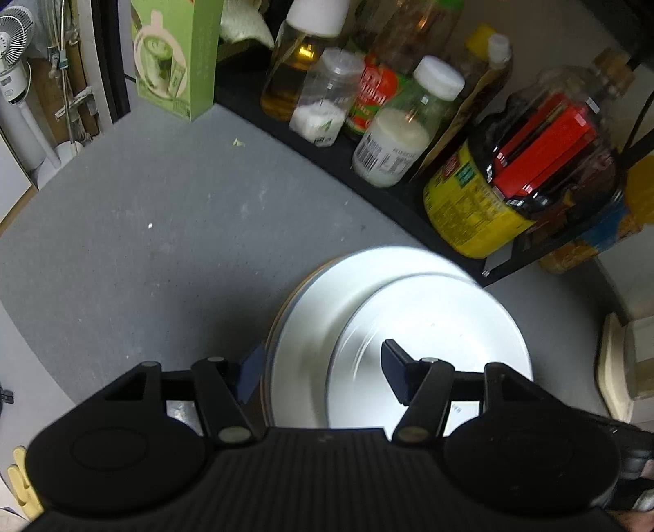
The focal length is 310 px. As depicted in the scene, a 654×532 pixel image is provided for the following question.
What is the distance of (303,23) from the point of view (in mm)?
189

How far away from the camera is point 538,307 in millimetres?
327

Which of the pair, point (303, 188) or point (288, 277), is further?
point (303, 188)

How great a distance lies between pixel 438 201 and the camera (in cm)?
25.8

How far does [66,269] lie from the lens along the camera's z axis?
18.4 centimetres

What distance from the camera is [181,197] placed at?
9.27 inches

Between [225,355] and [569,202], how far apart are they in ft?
1.354

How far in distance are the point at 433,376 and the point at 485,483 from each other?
0.049 m

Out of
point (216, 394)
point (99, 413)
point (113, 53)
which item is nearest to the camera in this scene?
point (99, 413)

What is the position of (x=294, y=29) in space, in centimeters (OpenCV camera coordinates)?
(-2.6, -20.5, 19.8)

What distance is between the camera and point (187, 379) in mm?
87

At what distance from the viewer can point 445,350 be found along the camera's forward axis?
20.2cm

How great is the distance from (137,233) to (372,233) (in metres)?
0.208

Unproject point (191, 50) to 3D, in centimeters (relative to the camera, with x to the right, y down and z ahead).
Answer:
(-11.1, -18.4, 18.5)

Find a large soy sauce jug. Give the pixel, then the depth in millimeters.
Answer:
(519, 184), 187 millimeters

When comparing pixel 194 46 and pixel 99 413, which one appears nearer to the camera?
pixel 99 413

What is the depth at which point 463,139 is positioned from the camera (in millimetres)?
260

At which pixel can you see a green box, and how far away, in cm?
[176, 57], 19.6 cm

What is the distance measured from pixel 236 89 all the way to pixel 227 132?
57 millimetres
